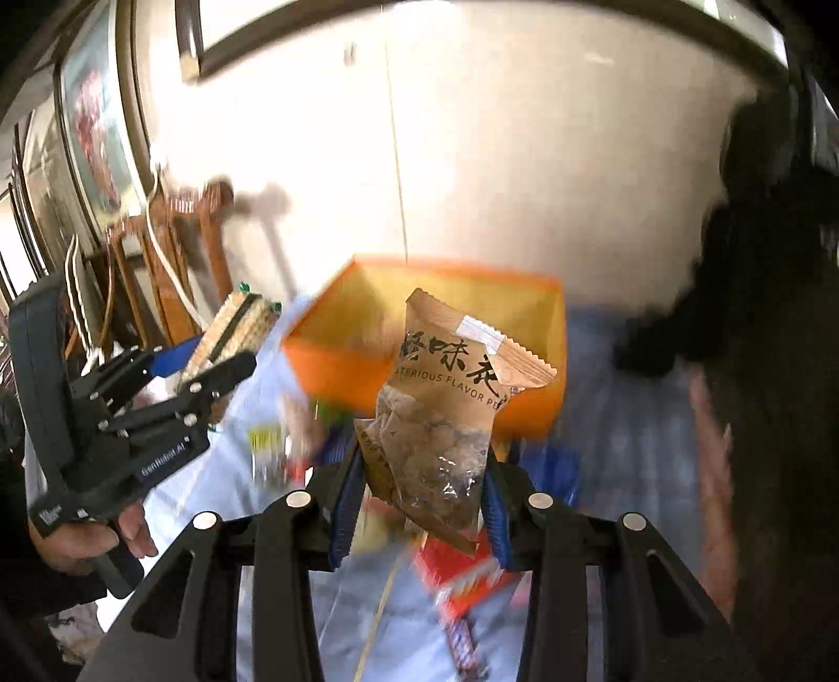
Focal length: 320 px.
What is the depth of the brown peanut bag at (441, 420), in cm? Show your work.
True size: about 6.8 cm
Edges: (401, 510), (486, 325)
Apparent size = sqrt((486 - 401)^2 + (510 - 325)^2) = 204 px
Distance from the camera = focal length * true size / apparent size = 320 * 6.8 / 204 = 10.7 cm
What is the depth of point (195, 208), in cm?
42.0
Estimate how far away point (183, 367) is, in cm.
18.5
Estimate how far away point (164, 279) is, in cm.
58.9
